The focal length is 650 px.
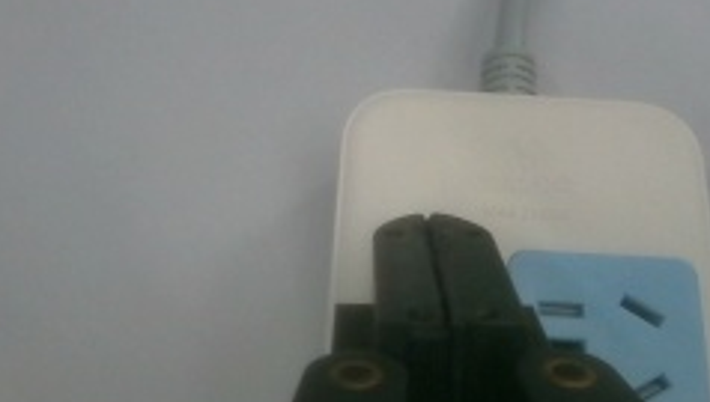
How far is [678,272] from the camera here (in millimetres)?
117

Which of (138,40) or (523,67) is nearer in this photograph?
(523,67)

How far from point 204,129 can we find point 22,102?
0.152 feet

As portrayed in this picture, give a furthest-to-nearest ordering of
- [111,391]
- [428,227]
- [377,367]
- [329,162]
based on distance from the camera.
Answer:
[329,162] > [111,391] > [428,227] > [377,367]

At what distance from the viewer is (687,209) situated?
0.12 metres

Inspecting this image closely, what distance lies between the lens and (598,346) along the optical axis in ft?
0.37

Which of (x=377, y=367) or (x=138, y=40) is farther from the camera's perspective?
(x=138, y=40)

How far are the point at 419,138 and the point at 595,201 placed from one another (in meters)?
0.04

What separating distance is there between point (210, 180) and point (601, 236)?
8.9 centimetres

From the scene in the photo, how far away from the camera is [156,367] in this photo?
0.14m

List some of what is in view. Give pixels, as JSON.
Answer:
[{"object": "white power strip", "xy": [529, 302]}]

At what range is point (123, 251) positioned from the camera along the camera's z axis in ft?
0.49

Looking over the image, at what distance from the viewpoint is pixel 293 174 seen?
0.516 ft

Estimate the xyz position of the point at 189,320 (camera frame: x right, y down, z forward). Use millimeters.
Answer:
(-37, 27, 144)

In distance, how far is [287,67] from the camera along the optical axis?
169 millimetres

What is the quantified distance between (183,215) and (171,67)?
4.1cm

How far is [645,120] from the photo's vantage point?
0.13 m

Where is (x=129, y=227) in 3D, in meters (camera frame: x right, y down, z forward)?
(-0.052, 0.006, 0.152)
